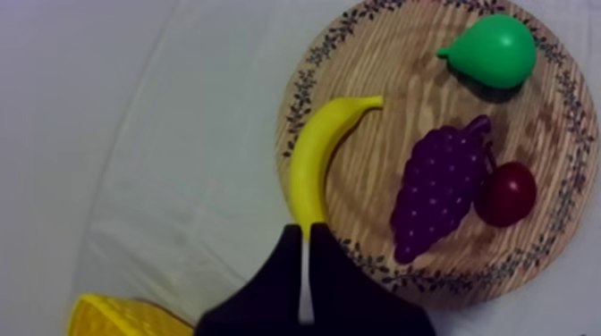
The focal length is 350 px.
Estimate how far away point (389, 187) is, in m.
0.320
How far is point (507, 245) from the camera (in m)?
0.263
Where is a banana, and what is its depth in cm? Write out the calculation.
Pixel: (336, 117)
Endpoints: (294, 215), (351, 97)
Span in the image = √((351 − 294)² + (215 − 97)²) = 131 px
Real span ≈ 12.4 cm
Distance from the camera = focal length × real span / span in the image = 350 × 12.4 / 131 = 33.1 cm
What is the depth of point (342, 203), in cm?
32.9
